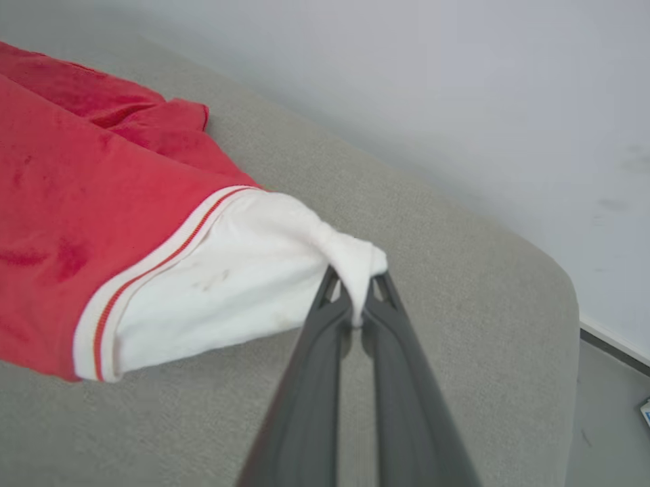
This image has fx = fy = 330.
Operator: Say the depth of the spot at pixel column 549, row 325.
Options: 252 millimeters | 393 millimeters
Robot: 393 millimeters
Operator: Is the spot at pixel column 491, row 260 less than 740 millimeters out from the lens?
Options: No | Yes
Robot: Yes
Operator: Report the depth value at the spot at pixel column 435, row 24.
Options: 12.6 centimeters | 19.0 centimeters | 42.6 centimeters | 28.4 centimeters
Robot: 42.6 centimeters
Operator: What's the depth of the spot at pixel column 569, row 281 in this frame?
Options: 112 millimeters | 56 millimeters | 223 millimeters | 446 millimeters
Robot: 446 millimeters
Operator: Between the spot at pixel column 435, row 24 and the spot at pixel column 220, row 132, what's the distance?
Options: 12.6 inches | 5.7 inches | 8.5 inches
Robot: 12.6 inches
